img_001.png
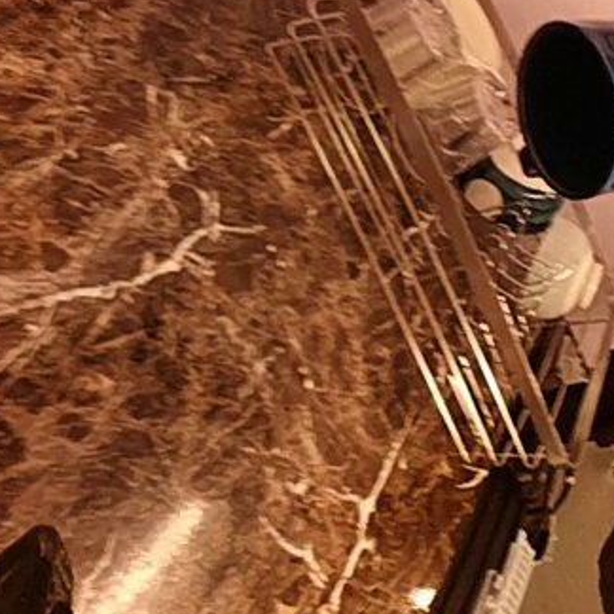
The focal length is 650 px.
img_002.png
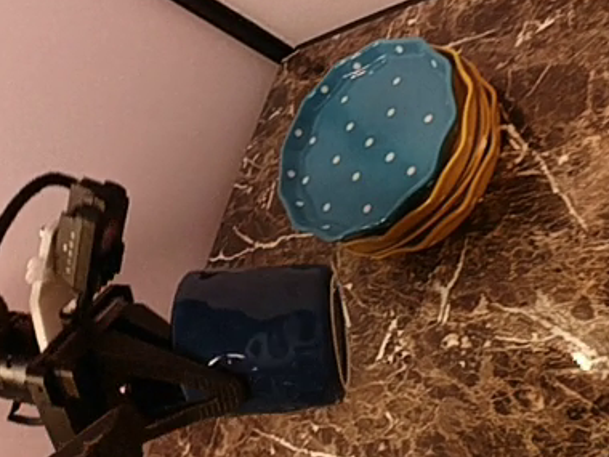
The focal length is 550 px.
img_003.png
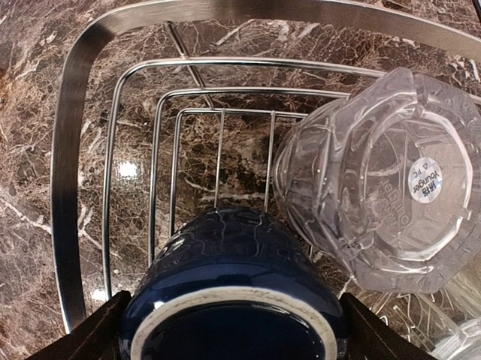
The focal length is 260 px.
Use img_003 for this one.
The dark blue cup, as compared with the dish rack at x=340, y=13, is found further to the left in the image.
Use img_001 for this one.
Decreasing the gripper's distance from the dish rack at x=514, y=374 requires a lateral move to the right.
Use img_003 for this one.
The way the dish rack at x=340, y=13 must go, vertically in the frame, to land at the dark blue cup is down.
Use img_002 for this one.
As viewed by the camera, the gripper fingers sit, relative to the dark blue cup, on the right.
